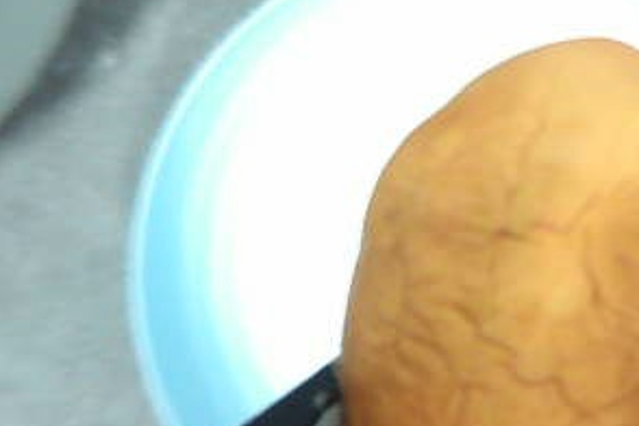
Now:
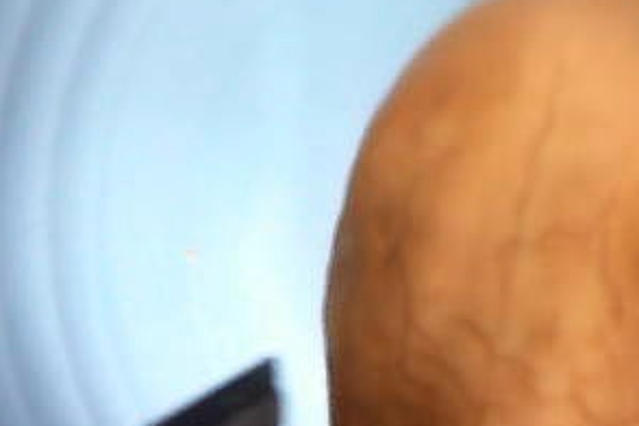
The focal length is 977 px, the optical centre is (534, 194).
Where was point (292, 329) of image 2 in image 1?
hidden
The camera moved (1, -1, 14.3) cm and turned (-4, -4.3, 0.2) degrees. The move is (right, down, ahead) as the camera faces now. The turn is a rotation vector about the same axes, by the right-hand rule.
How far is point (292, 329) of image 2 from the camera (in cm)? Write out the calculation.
Same point in image 1: hidden, so can't triangulate
Estimated depth ≈ 16.4 cm
